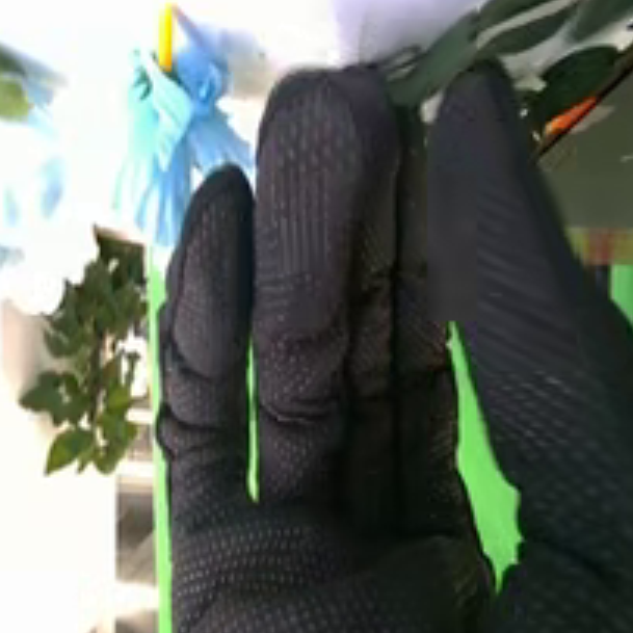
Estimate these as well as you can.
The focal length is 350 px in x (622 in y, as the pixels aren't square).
camera depth of the spot at pixel (481, 516): 1.02m.
the spot at pixel (26, 428) depth: 2.37m.
depth to the spot at pixel (23, 360): 2.35m.
distance between the spot at pixel (60, 478) and the spot at pixel (79, 472): 0.22m.
distance between the spot at pixel (85, 385) and the spot at pixel (14, 494): 0.52m.
the spot at pixel (26, 428) to the spot at pixel (23, 360) straight line: 0.26m.
range to the spot at pixel (60, 478): 2.63m.
